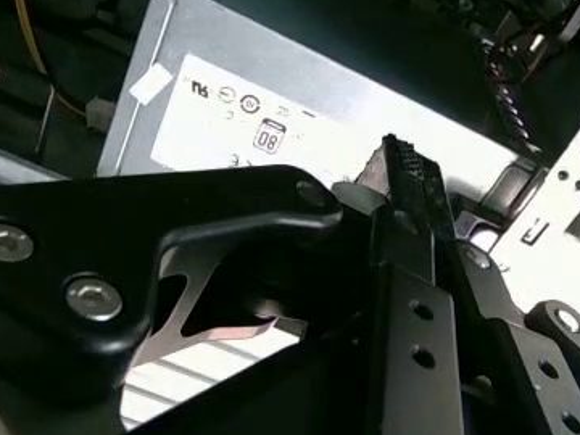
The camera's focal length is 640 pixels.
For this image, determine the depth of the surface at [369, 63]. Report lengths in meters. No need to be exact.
0.22 meters

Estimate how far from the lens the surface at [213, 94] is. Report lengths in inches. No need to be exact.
9 inches

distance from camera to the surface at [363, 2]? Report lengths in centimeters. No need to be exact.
29 centimeters

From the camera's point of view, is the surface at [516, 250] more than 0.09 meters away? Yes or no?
yes

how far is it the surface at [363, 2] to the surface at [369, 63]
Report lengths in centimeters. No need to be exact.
9 centimeters

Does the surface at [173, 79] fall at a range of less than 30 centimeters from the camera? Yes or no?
yes

